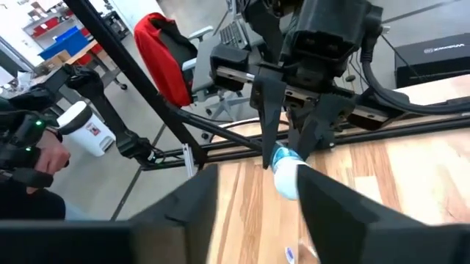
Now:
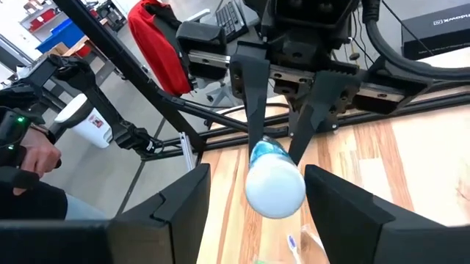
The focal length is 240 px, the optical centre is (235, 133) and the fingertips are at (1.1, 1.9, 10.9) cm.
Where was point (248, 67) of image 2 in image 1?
[269, 85]
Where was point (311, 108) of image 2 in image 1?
[315, 123]
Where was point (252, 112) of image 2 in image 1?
[269, 122]
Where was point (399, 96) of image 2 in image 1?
[384, 117]
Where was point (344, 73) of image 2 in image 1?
[342, 96]
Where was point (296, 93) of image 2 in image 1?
[301, 108]
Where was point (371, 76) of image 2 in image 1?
[363, 100]
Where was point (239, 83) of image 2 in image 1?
[258, 97]
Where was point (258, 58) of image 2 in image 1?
[277, 79]
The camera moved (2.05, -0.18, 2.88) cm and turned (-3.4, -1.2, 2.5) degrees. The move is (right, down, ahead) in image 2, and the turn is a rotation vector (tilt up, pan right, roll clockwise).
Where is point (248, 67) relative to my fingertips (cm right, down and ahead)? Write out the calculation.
Match in image 1: (269, 85)
Lens distortion: small
Corrected for the turn = (269, 85) rotated by (3.4, 1.2, -2.5) degrees = (272, 68)
Shift in x = 272 - 248 = 24 px
Pixels from centre = 272 - 235 = 37 px
Depth = (focal length * move right - pixels from centre * move ahead) / shift = (240 * 2.05 - 37 * 2.88) / 24 = (492 - 106.56) / 24 = 385.44 / 24 = 16.1 cm
Right of the camera = (x - centre x) * depth / focal length = (248 - 235) * 16.1 / 240 = 0.9 cm
Down from the camera = (y - centre y) * depth / focal length = (67 - 133) * 16.1 / 240 = -4.4 cm
Offset = (right, down, depth) - fingertips = (0.9, -4.4, 16.1) - (1.1, 1.9, 10.9) = (-0.2, -6.3, 5.2) cm
Between the fingers? no
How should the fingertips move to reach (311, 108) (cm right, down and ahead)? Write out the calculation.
Match in image 1: (315, 123)
Lens distortion: small
Corrected for the turn = (315, 123) rotated by (3.4, 1.2, -2.5) degrees = (320, 105)
Shift in x = 320 - 311 = 9 px, too small to triangulate
Depth: about 16.4 cm
Right of the camera = (x - centre x) * depth / focal length = (311 - 235) * 16.4 / 240 = 5.2 cm
Down from the camera = (y - centre y) * depth / focal length = (108 - 133) * 16.4 / 240 = -1.7 cm
Offset = (right, down, depth) - fingertips = (5.2, -1.7, 16.4) - (1.1, 1.9, 10.9) = (4.1, -3.6, 5.5) cm
Between the fingers? no
